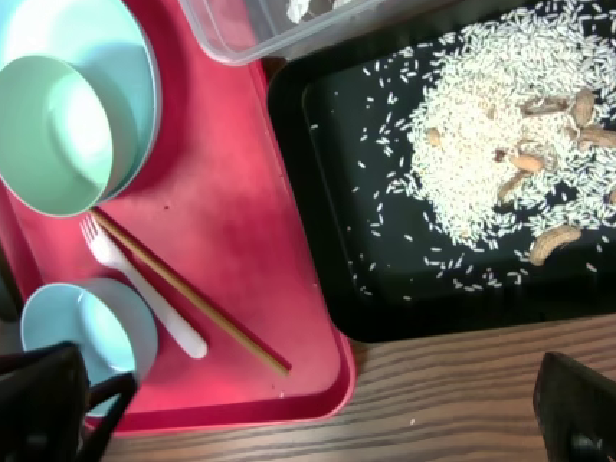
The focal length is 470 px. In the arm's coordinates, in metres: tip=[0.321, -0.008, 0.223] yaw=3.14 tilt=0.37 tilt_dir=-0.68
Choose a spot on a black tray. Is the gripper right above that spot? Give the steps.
Black tray: at (390, 301)
Where the gripper would land: (412, 188)
Error right in the image ≈ -0.011 m
Error up in the image ≈ -0.083 m
Image right, in the arm's axes = (cos(yaw), sin(yaw)) = (cos(3.14), sin(3.14)) = (-1.000, 0.002)
Image up, in the arm's axes = (-sin(yaw), cos(yaw)) = (-0.002, -1.000)
Move = error right × image right + error up × image up = -0.011 × (-1.000, 0.002) + (-0.083) × (-0.002, -1.000) = (0.011, 0.083) m
Target = tip + move = (0.321, -0.008) + (0.011, 0.083) = (0.332, 0.075) m
Length of the move = √(0.011² + 0.083²) = 0.084 m
Lined up (within 0.02 m)? 0.084 ≥ 0.02, so no
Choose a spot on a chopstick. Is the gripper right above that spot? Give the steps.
Chopstick: at (121, 236)
Where the gripper would land: (412, 188)
Error right in the image ≈ -0.236 m
Error up in the image ≈ -0.054 m
Image right, in the arm's axes = (cos(yaw), sin(yaw)) = (cos(3.14), sin(3.14)) = (-1.000, 0.002)
Image up, in the arm's axes = (-sin(yaw), cos(yaw)) = (-0.002, -1.000)
Move = error right × image right + error up × image up = -0.236 × (-1.000, 0.002) + (-0.054) × (-0.002, -1.000) = (0.236, 0.054) m
Target = tip + move = (0.321, -0.008) + (0.236, 0.054) = (0.557, 0.046) m
Length of the move = √(0.236² + 0.054²) = 0.242 m
Lined up (within 0.02 m)? 0.242 ≥ 0.02, so no
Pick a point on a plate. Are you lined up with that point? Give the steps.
Plate: at (53, 15)
Where the gripper would land: (412, 188)
Error right in the image ≈ -0.283 m
Error up in the image ≈ 0.124 m
Image right, in the arm's axes = (cos(yaw), sin(yaw)) = (cos(3.14), sin(3.14)) = (-1.000, 0.002)
Image up, in the arm's axes = (-sin(yaw), cos(yaw)) = (-0.002, -1.000)
Move = error right × image right + error up × image up = -0.283 × (-1.000, 0.002) + 0.124 × (-0.002, -1.000) = (0.283, -0.125) m
Target = tip + move = (0.321, -0.008) + (0.283, -0.125) = (0.604, -0.133) m
Length of the move = √(0.283² + (-0.125)²) = 0.309 m
Lined up (within 0.02 m)? 0.309 ≥ 0.02, so no
